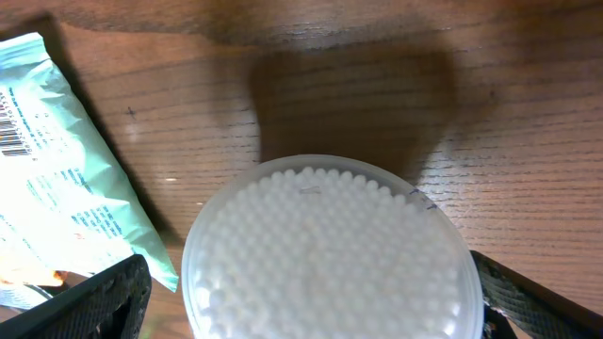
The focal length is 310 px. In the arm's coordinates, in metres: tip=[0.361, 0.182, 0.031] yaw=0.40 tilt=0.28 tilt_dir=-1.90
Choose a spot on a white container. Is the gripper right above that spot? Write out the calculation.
White container: at (323, 259)
Going straight down, the gripper lands at: (318, 190)
Error right in the picture ≈ 0.008 m
Error up in the picture ≈ 0.015 m, after correcting for the viewing angle (in raw pixels, the point is below the landing spot)
Picture right, in the arm's axes = (cos(yaw), sin(yaw)) = (cos(0.40), sin(0.40)) = (0.921, 0.389)
Picture up, in the arm's axes = (-sin(yaw), cos(yaw)) = (-0.389, 0.921)
Move = error right · picture right + error up · picture up = 0.008 · (0.921, 0.389) + 0.015 · (-0.389, 0.921) = (0.002, 0.017) m
Target = tip + move = (0.361, 0.182) + (0.002, 0.017) = (0.363, 0.199) m
Length of the move = √(0.002² + 0.017²) = 0.017 m
Lined up (within 0.02 m)? 0.017 < 0.02, so yes
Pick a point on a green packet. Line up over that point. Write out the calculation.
Green packet: at (76, 226)
Going straight down, the gripper lands at: (318, 190)
Error right in the picture ≈ -0.108 m
Error up in the picture ≈ -0.021 m
Picture right, in the arm's axes = (cos(yaw), sin(yaw)) = (cos(0.40), sin(0.40)) = (0.921, 0.389)
Picture up, in the arm's axes = (-sin(yaw), cos(yaw)) = (-0.389, 0.921)
Move = error right · picture right + error up · picture up = -0.108 · (0.921, 0.389) + (-0.021) · (-0.389, 0.921) = (-0.091, -0.061) m
Target = tip + move = (0.361, 0.182) + (-0.091, -0.061) = (0.270, 0.121) m
Length of the move = √((-0.091)² + (-0.061)²) = 0.110 m
Lined up to begin with (within 0.02 m)? 0.110 ≥ 0.02, so no
